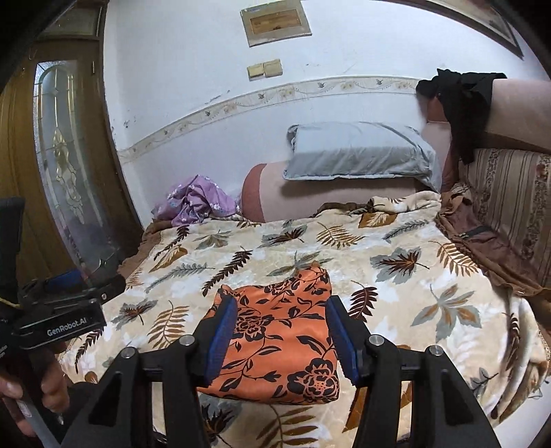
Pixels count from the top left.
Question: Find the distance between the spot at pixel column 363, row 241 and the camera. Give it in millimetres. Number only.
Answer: 573

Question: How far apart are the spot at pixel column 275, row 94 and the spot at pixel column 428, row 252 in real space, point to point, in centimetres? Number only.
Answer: 94.3

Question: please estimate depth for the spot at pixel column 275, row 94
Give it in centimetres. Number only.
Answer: 85.4

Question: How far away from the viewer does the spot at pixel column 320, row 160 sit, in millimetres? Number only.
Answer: 678

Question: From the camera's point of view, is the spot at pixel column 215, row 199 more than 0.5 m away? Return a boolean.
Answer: True

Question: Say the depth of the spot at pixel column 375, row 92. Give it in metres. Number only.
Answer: 0.768

